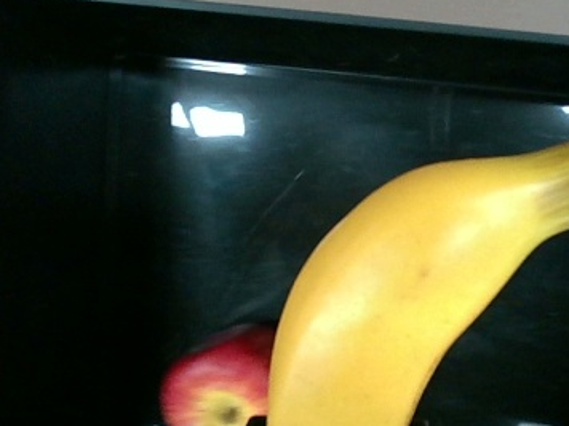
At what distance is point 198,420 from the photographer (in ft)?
1.000

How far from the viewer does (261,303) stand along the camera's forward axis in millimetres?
361

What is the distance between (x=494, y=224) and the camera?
0.124 m

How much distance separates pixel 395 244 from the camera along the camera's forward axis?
5.01 inches

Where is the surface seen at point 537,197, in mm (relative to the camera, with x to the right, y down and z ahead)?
(53, -3, 125)

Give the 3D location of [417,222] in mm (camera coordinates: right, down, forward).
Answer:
(28, 2, 127)

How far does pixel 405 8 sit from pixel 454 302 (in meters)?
0.238

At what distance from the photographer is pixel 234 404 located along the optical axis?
0.301 m

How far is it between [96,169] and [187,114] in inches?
2.28

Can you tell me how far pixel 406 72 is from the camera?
31.5 cm

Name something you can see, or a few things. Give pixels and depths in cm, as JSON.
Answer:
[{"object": "apple", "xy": [219, 402], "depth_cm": 30.2}]

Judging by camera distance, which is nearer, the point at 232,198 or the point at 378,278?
the point at 378,278

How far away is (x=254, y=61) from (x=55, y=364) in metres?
0.192

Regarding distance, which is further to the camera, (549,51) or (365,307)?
(549,51)

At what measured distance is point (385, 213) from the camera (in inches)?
5.19

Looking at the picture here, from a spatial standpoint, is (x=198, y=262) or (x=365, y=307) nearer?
(x=365, y=307)

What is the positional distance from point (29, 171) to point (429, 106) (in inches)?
7.82

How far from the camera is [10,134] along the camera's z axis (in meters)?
0.294
